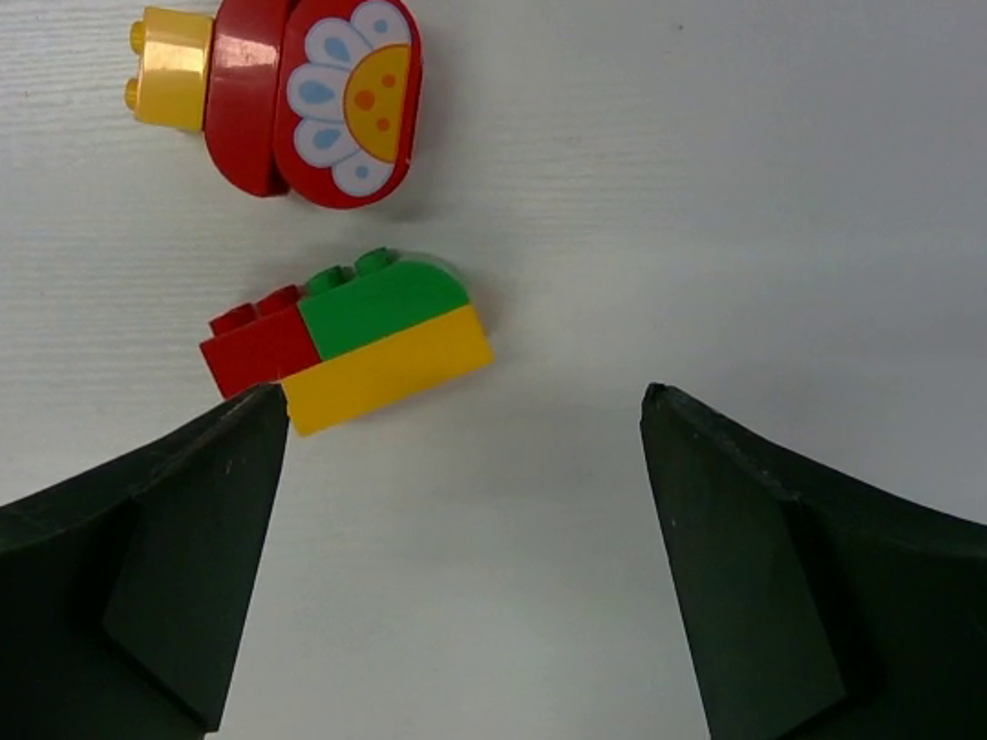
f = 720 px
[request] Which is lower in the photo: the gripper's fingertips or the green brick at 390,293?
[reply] The gripper's fingertips
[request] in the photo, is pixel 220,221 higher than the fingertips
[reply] Yes
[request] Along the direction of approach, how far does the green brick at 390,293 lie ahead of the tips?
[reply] 56 mm
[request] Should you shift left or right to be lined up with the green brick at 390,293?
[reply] Left
